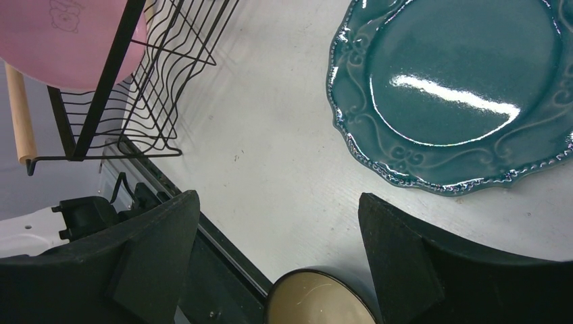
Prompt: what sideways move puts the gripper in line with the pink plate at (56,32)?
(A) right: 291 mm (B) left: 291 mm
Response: (B)

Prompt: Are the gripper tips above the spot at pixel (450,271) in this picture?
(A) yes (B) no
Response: (A)

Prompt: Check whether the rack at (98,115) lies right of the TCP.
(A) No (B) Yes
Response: (A)

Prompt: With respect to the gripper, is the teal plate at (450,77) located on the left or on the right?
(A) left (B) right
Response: (B)

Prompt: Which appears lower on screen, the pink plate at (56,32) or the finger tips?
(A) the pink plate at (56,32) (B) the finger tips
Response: (B)

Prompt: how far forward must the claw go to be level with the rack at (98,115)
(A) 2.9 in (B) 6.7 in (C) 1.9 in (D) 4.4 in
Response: (B)

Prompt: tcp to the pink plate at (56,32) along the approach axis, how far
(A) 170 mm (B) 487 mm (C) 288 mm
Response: (C)

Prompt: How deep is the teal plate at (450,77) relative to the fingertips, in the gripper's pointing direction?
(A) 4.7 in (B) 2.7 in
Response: (A)

